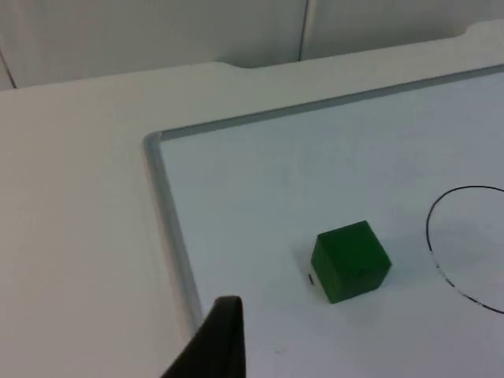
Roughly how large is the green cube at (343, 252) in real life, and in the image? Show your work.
Actual size ~ 6.5 cm
Endpoints: (336, 229), (358, 295)
Apparent size = sqrt((358 - 336)**2 + (295 - 229)**2) = 70 px
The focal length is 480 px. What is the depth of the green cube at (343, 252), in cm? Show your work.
Depth = focal length * actual size / apparent size = 480 * 6.5 / 70 = 44.6 cm
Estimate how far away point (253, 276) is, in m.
0.45
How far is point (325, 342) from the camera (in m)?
0.42
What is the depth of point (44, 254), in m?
0.46
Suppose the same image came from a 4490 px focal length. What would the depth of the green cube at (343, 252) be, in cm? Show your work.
Depth = focal length * actual size / apparent size = 4490 * 6.5 / 70 = 416.9 cm
